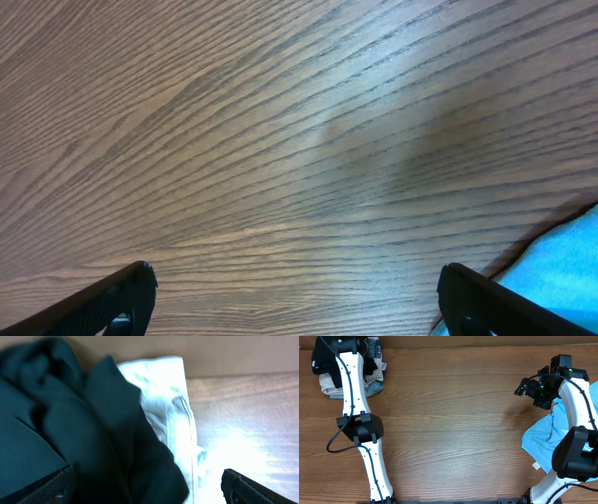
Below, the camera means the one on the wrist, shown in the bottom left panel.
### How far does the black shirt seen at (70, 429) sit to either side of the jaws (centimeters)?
7 cm left.

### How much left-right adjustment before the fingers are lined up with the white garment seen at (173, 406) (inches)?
That's 1 in right.

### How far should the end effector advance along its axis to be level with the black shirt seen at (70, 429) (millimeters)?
55 mm forward.

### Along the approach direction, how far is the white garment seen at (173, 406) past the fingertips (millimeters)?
107 mm in the pointing direction.

